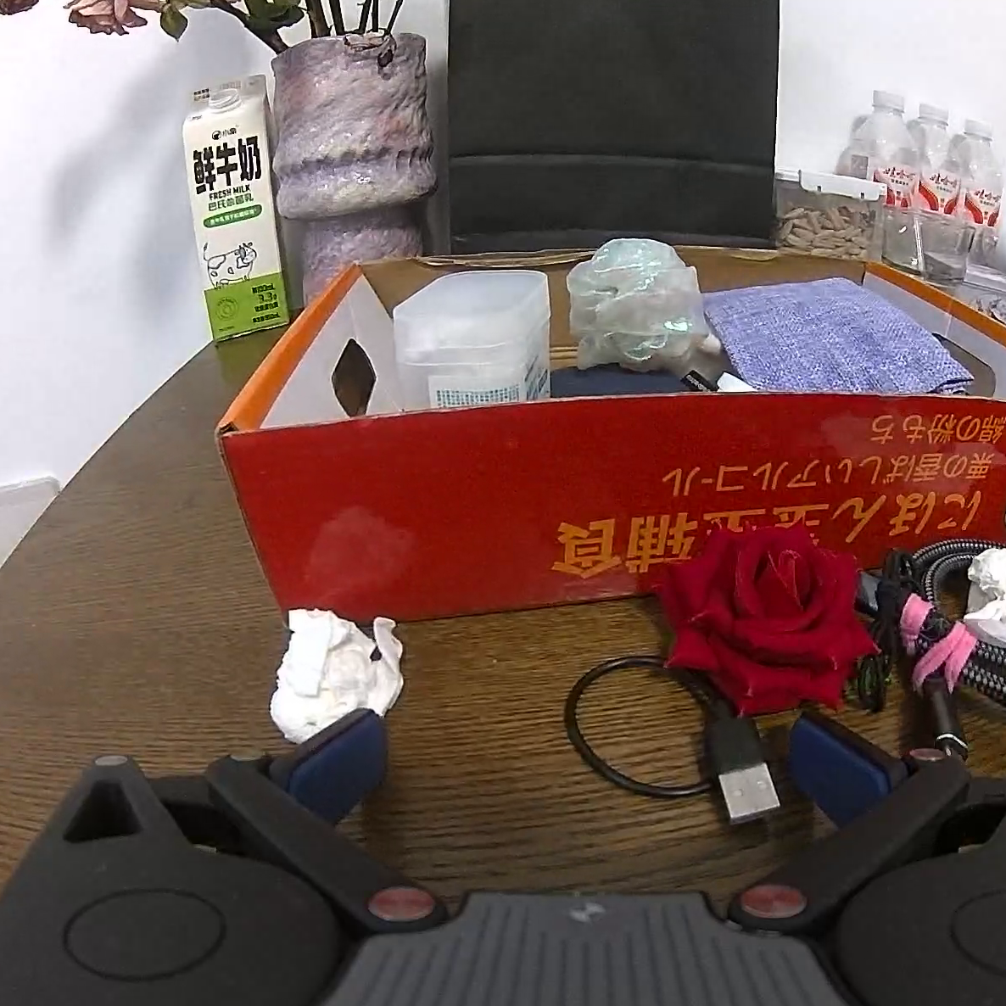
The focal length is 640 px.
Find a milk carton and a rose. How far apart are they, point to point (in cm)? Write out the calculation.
Milk carton: pixel (229, 153), depth ≈ 37.0 cm
Rose: pixel (762, 617), depth ≈ 15.6 cm
Offset in the image plane ≈ 47.9 cm
Depth offset = 37.0 − 15.6 = 21.4 cm
Straight-line distance = √(offset in the image plane² + depth offset²) = √(47.9² + 21.4²) = 52.5 cm
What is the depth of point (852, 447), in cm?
17.3
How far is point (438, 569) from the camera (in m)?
0.177
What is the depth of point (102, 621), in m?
0.190
